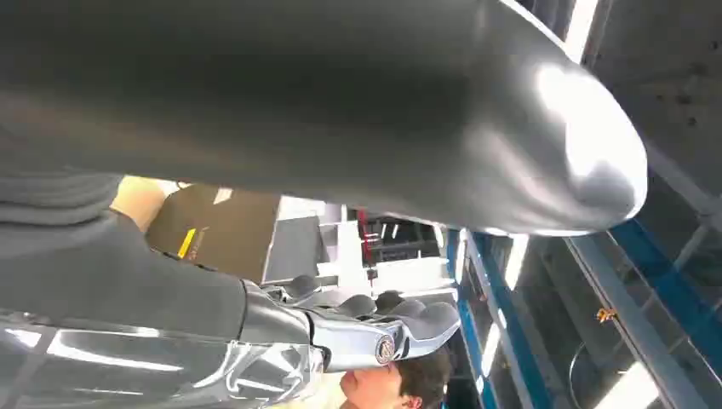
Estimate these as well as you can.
Of point (619, 270) and point (198, 215), the camera is closer to point (198, 215).
The scene depth at point (176, 222) is 571 mm.
Point (638, 296) is at a depth of 2459 mm.
In the depth comparison of point (189, 224) and point (630, 259), the closer one is point (189, 224).
